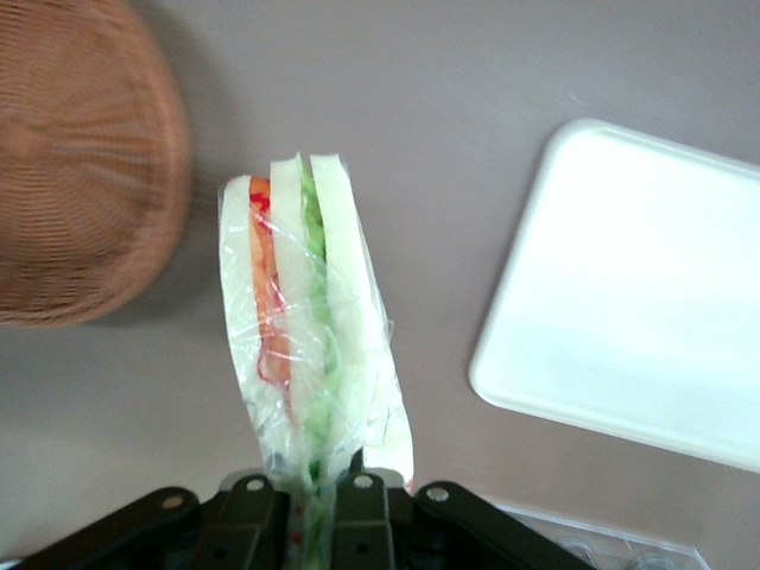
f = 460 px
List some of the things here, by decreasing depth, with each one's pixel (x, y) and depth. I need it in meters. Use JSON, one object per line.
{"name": "white plastic tray", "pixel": [626, 304], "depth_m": 0.416}
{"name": "brown wicker basket", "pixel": [95, 156], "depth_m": 0.379}

